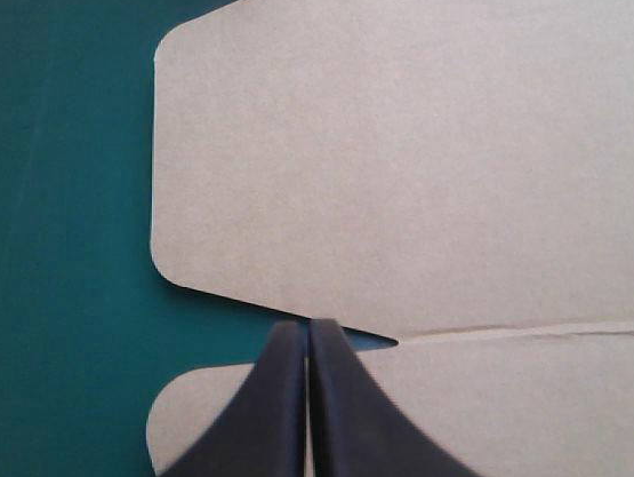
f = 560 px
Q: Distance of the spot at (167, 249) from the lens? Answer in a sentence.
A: Along the camera's viewing axis, the spot at (167, 249) is 22.6 centimeters out.
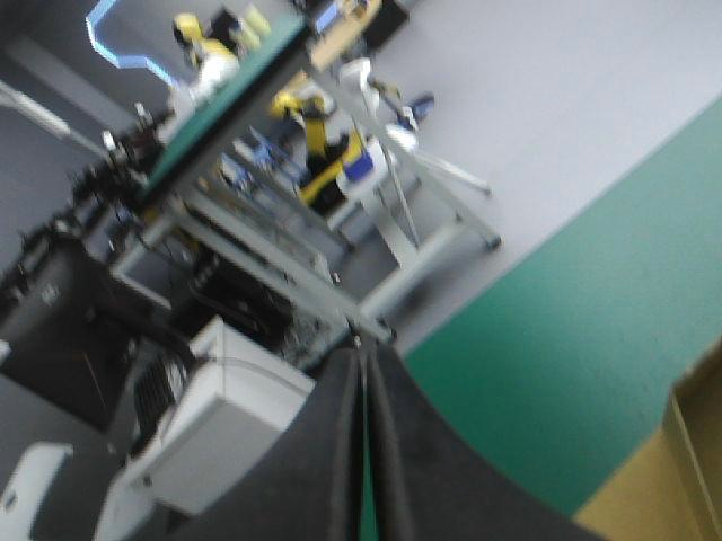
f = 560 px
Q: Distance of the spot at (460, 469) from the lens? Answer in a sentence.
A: Along the camera's viewing axis, the spot at (460, 469) is 7.2 centimeters out.
